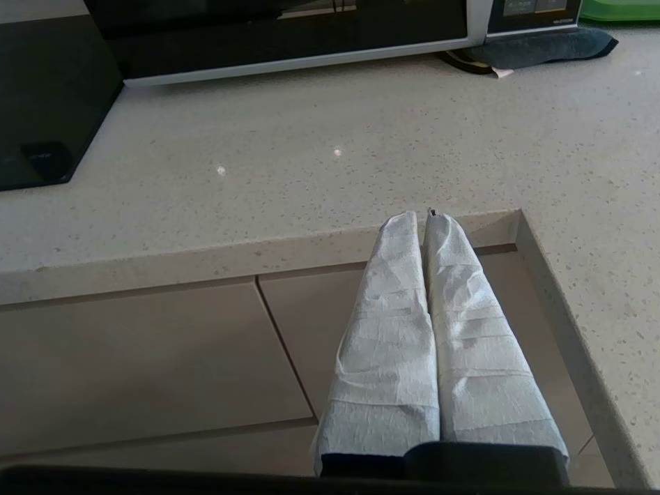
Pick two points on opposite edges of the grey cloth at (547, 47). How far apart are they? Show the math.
True span ≈ 16.5 cm
Opposite edges: (471, 58), (613, 38)
Apparent span = √((613 − 471)² + (58 − 38)²) = 143 px
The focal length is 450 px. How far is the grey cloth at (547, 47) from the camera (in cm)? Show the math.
Distance = focal length × true span / apparent span = 450 × 16.5 / 143 = 51.9 cm
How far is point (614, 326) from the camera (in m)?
0.28
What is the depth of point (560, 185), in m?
0.36
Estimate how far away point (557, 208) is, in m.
0.34
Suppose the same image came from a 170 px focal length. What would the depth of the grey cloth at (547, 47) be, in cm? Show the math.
Distance = focal length × true span / apparent span = 170 × 16.5 / 143 = 19.6 cm
